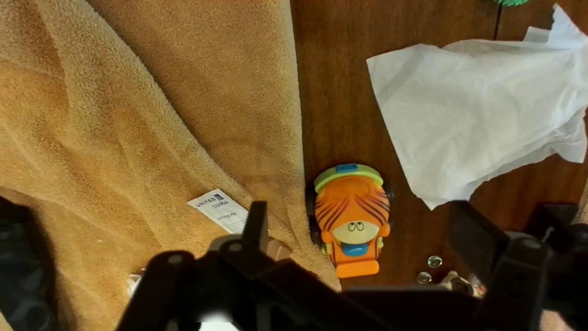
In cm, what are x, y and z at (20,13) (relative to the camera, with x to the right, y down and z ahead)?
(-20.9, -11.7, 25.7)

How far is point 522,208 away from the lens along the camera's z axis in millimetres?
412

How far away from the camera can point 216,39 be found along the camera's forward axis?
0.30 metres

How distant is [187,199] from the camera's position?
36.8 cm

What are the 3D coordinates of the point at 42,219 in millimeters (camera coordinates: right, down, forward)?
(-274, 55, 362)

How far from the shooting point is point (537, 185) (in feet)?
1.29

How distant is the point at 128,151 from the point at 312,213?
0.20 m

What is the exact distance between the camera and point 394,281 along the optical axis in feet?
1.54

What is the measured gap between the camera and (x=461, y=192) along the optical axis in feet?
1.26

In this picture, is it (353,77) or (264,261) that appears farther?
(353,77)

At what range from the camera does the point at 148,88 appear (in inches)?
11.45

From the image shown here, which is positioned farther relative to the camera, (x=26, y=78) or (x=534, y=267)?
(x=26, y=78)

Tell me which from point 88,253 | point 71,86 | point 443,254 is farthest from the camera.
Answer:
point 443,254

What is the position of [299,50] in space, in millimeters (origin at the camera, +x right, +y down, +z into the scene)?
(2, -108, 311)

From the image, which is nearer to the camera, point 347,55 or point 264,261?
point 264,261

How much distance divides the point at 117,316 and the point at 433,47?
0.50 meters

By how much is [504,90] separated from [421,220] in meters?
0.17

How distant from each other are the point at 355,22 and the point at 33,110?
0.965 ft

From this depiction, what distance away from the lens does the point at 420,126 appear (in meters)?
0.35

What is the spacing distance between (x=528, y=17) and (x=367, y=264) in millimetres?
278

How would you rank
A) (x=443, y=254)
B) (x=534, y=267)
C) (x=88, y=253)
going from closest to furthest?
(x=534, y=267) < (x=88, y=253) < (x=443, y=254)

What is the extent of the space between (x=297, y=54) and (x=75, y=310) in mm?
423

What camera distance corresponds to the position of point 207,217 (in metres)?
0.40
